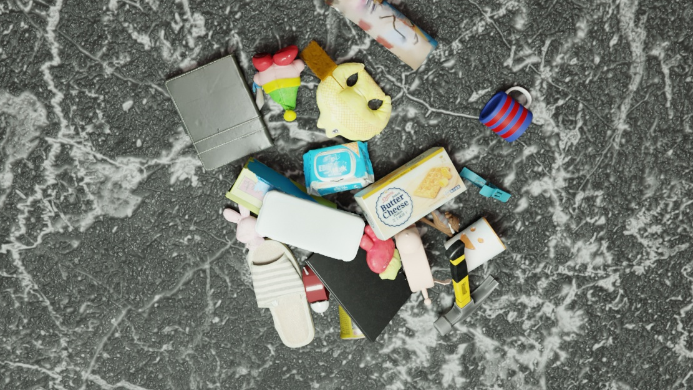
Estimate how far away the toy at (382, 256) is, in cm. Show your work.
Opposite edges: (366, 225), (391, 280)
Actual span ~ 12.8 cm
Span in the image = sqrt((391 - 366)**2 + (280 - 225)**2) = 60 px
Focal length ~ 570 px
Depth = focal length * actual span / span in the image = 570 * 12.8 / 60 = 121.6 cm
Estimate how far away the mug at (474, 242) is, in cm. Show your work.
Opposite edges: (446, 249), (487, 221)
Actual span ~ 10.7 cm
Span in the image = sqrt((487 - 446)**2 + (249 - 221)**2) = 50 px
Depth = focal length * actual span / span in the image = 570 * 10.7 / 50 = 122.0 cm
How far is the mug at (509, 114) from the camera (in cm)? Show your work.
Opposite edges: (526, 89), (494, 132)
Actual span ~ 10.9 cm
Span in the image = sqrt((526 - 494)**2 + (132 - 89)**2) = 54 px
Depth = focal length * actual span / span in the image = 570 * 10.9 / 54 = 115.1 cm
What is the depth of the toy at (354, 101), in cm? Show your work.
Opposite edges: (353, 62), (353, 140)
Actual span ~ 16.0 cm
Span in the image = 140 - 62 = 78 px
Depth = focal length * actual span / span in the image = 570 * 16.0 / 78 = 116.9 cm
